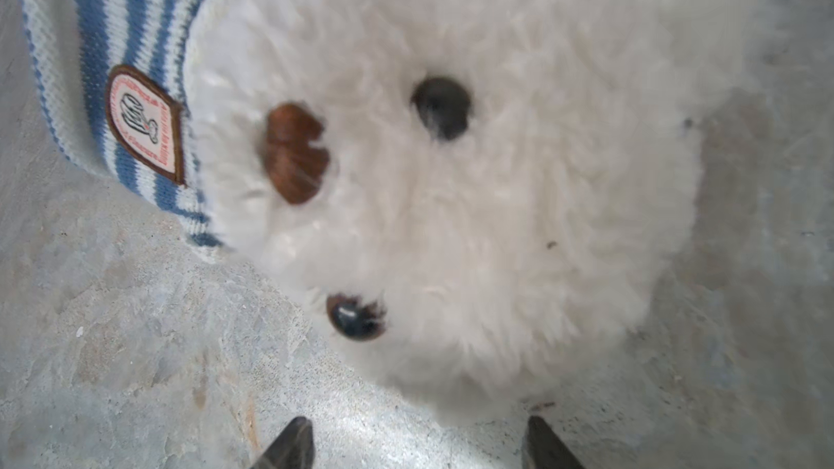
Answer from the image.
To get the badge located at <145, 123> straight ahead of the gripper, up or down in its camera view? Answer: up
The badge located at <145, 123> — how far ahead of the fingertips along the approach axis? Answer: 7 centimeters
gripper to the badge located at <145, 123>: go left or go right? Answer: left
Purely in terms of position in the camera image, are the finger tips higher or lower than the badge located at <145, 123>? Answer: lower
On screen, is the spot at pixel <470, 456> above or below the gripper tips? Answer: below
